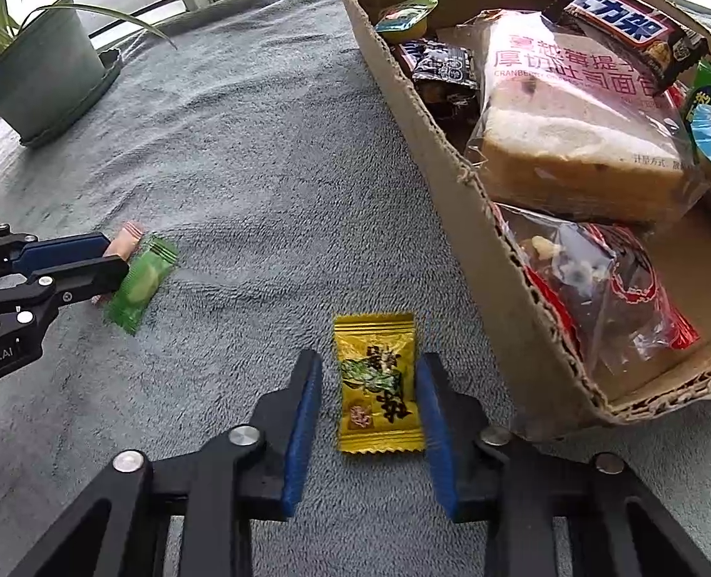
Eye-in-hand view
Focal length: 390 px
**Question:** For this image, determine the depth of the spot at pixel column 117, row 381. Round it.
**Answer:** Approx. 15 centimeters.

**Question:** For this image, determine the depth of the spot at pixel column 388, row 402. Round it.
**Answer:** Approx. 12 centimeters.

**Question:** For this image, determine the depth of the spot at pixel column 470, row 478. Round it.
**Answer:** Approx. 7 centimeters.

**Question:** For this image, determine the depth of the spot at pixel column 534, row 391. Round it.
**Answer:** Approx. 9 centimeters.

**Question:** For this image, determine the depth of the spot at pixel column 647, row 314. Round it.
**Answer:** Approx. 9 centimeters.

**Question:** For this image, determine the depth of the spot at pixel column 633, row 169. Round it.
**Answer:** Approx. 10 centimeters.

